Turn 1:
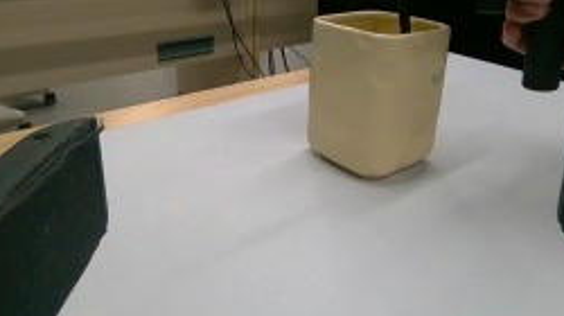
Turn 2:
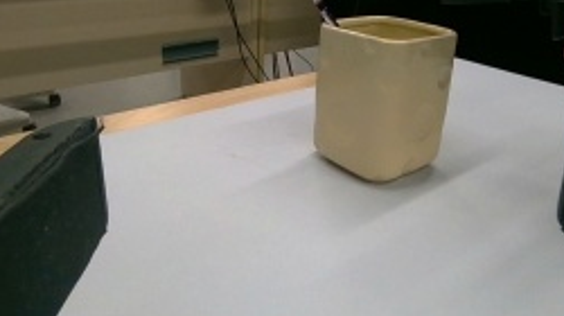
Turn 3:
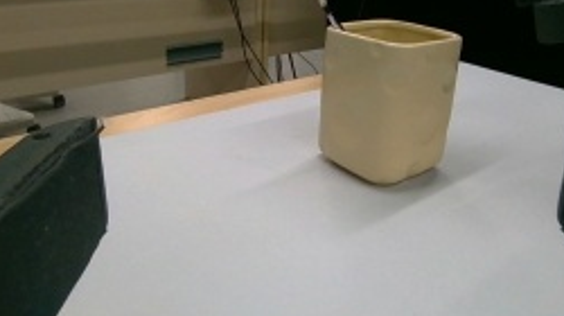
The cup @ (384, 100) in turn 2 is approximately 9.8 cm in width.
